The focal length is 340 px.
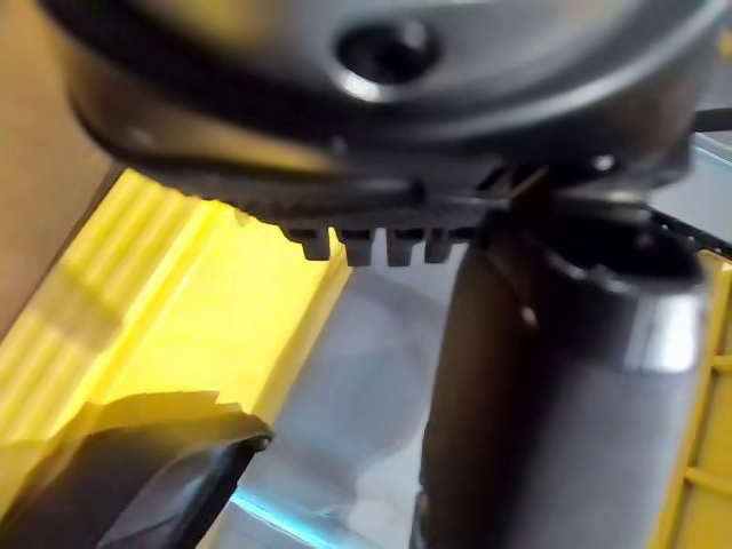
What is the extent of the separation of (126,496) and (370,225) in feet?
0.494

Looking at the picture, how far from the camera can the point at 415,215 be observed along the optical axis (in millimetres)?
67

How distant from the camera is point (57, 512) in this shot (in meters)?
0.129

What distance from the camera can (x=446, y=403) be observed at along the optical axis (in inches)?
2.48

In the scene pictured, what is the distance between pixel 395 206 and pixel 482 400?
35 mm

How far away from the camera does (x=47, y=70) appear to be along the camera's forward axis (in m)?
0.349

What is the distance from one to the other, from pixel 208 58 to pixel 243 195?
0.83 inches

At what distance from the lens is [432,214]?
0.214 feet

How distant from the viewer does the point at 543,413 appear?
4.6cm

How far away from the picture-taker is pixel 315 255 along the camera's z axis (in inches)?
4.60

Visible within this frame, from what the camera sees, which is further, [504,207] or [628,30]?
[504,207]

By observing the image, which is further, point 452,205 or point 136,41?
point 452,205

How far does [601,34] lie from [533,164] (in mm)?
16

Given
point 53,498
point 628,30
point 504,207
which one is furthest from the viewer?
point 53,498

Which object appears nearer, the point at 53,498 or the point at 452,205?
the point at 452,205

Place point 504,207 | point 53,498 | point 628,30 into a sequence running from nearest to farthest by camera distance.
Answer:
point 628,30
point 504,207
point 53,498

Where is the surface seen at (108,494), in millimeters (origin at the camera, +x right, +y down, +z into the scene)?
(-109, 81, 135)

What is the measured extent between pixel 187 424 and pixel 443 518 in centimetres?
16.9

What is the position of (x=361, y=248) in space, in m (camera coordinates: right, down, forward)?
(-0.006, -0.015, 0.114)

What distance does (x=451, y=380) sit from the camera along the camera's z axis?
0.062 m

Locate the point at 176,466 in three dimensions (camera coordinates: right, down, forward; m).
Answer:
(-0.141, 0.119, 0.236)

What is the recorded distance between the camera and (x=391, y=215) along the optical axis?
6.7 cm

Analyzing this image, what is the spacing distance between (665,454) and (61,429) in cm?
19.1
